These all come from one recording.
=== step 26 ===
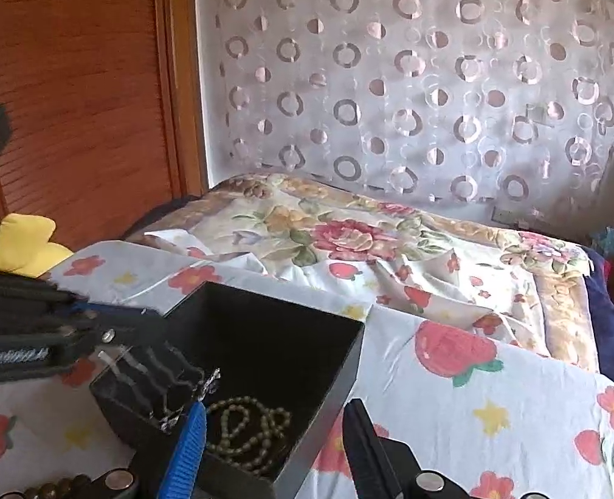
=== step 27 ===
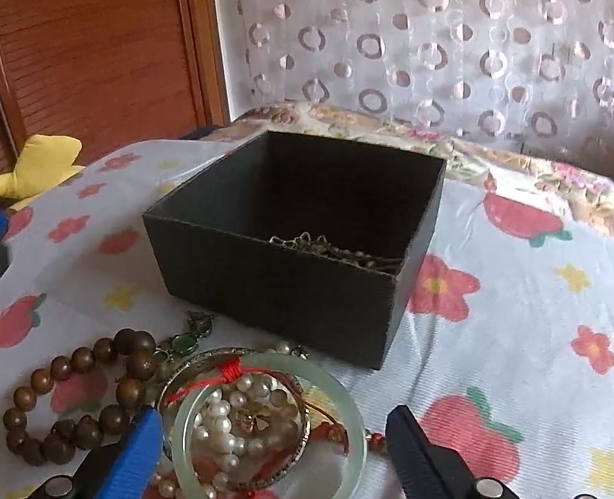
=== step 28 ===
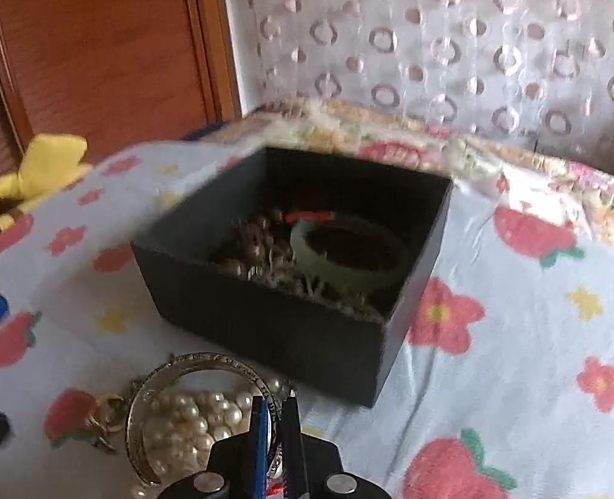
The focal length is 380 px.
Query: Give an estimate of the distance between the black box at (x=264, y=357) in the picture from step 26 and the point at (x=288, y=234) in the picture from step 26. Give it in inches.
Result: That's roughly 32.5 inches.
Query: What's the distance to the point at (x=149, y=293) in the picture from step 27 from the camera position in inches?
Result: About 8.3 inches from the camera.
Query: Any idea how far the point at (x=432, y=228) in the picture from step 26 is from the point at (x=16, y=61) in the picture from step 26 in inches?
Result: About 50.6 inches apart.
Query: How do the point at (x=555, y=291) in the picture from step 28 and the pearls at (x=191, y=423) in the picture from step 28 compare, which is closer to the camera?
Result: Pretty sure it's the pearls at (x=191, y=423) in the picture from step 28.
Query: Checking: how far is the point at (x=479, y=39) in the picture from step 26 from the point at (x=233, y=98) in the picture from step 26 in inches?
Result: About 55.7 inches apart.
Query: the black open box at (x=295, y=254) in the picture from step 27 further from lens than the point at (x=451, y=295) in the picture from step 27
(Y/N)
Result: N.
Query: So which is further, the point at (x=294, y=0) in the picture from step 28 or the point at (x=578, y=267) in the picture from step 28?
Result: The point at (x=294, y=0) in the picture from step 28 sits farther back.
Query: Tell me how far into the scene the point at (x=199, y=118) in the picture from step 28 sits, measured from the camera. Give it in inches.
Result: 48.8 inches, roughly.
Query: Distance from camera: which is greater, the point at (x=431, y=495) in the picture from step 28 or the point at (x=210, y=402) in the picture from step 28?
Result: I think the point at (x=210, y=402) in the picture from step 28.
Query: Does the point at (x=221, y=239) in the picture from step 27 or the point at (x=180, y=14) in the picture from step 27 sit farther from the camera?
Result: The point at (x=180, y=14) in the picture from step 27 is the farther one.
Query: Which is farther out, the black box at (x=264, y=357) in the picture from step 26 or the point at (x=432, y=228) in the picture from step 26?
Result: The point at (x=432, y=228) in the picture from step 26 is further away.
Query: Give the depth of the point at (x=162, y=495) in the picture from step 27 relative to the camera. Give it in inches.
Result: Its depth is about 4.4 inches.
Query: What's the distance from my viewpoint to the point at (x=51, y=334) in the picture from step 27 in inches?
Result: Around 7.3 inches.
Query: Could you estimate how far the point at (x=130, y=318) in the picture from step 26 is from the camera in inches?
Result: 6.7 inches.
